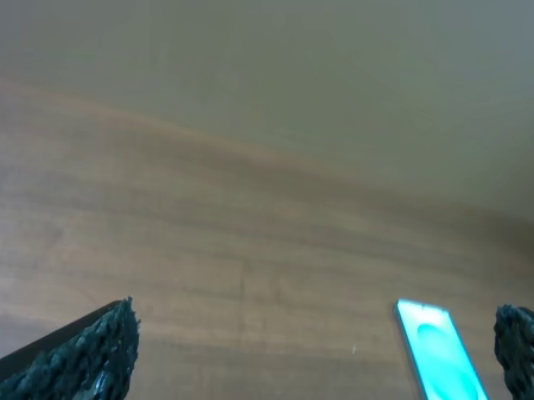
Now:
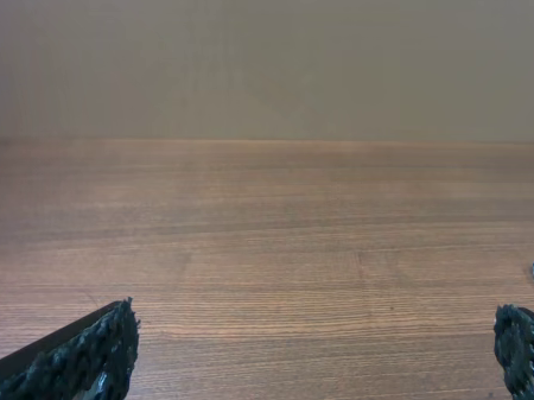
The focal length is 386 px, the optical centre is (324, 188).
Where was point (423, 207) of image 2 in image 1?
[314, 230]
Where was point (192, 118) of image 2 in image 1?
[100, 80]
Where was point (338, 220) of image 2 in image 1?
[232, 226]
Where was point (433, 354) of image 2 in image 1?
[293, 373]
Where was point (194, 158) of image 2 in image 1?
[90, 124]
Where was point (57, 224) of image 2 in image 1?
out of view
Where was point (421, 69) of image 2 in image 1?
[344, 102]
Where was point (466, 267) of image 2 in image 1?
[340, 296]
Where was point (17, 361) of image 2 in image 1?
on the gripper
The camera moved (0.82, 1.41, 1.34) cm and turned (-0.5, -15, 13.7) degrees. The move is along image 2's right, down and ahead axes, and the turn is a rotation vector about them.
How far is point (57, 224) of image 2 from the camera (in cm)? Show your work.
Same point in image 1: out of view, so can't triangulate
Depth by eye ≈ 40.8 cm
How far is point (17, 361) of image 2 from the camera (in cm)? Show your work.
Same point in image 1: it moves with the camera, so can't triangulate
Depth by eye ≈ 6.3 cm
